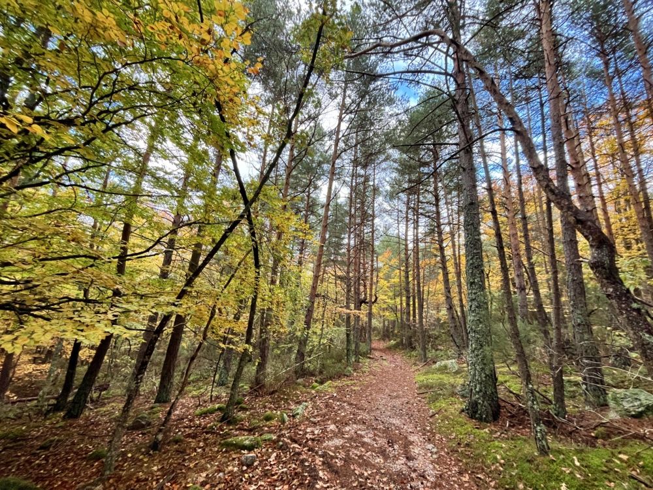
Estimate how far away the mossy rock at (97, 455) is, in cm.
431.6
